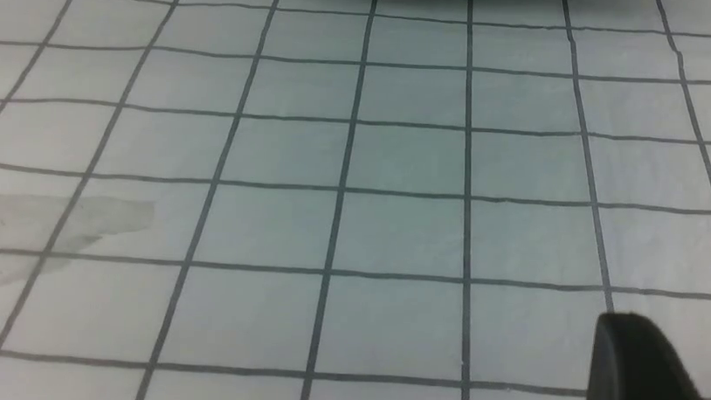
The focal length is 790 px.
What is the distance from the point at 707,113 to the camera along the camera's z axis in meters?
0.338

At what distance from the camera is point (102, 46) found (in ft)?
1.253

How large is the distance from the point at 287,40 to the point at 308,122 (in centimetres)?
6.2

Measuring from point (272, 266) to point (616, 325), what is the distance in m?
0.190

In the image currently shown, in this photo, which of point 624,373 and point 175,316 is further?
point 175,316

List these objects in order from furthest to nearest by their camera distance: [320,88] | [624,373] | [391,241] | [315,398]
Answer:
1. [320,88]
2. [391,241]
3. [315,398]
4. [624,373]

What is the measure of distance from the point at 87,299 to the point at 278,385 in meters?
0.076

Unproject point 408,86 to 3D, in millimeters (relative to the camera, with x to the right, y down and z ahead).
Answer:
(24, -52, 356)

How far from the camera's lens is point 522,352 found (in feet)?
0.842

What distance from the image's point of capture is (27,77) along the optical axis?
36.6 centimetres

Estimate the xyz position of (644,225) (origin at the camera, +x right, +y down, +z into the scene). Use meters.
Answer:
(0.109, 0.010, 0.293)

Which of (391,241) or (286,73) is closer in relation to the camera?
(391,241)

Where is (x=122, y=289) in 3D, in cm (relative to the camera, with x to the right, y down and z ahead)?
(-8.0, 3.1, 28.1)

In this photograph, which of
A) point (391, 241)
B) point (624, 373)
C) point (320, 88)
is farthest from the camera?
point (320, 88)

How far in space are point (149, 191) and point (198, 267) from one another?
0.045m

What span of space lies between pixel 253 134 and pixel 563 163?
13.0 cm

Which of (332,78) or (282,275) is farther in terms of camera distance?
(332,78)

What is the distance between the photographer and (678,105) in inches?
13.46

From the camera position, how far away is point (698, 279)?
274mm

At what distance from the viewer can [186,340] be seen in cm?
26.5

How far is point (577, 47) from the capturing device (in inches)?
14.70

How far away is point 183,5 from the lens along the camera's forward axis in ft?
1.329

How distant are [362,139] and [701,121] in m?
0.148
